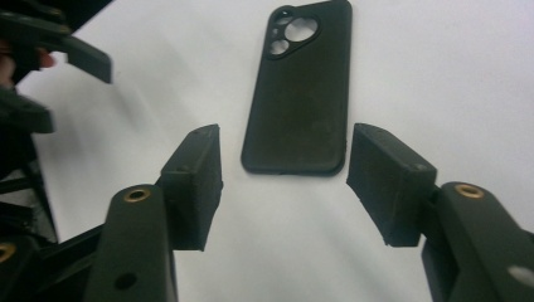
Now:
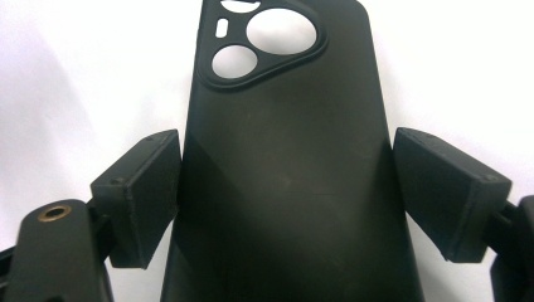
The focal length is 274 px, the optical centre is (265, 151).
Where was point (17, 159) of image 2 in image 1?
[163, 94]
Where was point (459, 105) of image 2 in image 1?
[401, 33]
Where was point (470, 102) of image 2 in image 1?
[408, 31]
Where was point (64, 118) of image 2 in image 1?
[183, 72]
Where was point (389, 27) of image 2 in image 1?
out of view
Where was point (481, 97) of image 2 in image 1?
[416, 27]
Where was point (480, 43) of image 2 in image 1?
out of view
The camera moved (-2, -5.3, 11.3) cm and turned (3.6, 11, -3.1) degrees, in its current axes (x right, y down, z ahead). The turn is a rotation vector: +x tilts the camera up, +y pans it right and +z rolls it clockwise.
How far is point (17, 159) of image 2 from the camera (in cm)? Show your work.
Match in image 1: (163, 94)
Lens distortion: small
With the camera's turn undone = (163, 94) rotated by (-3.6, -11, 3.1) degrees = (103, 100)
Parallax in x = 103 - 17 = 86 px
Pixels from centre = 103 - 265 = -162 px
Depth = (focal length * move right - pixels from centre * move ahead) / parallax = (274 * (-2) - (-162) * 11.3) / 86 = (-548 - (-1830.6)) / 86 = 1282.6 / 86 = 14.9 cm
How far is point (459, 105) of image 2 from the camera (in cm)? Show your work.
Match in image 1: (401, 33)
Lens distortion: small
With the camera's turn undone = (401, 33) rotated by (-3.6, -11, 3.1) degrees = (343, 66)
Parallax in x = 343 - 459 = -116 px
Pixels from centre = 343 - 265 = 78 px
Depth = (focal length * move right - pixels from centre * move ahead) / parallax = (274 * (-2) - 78 * 11.3) / (-116) = (-548 - 881.4) / (-116) = -1429.4 / (-116) = 12.3 cm
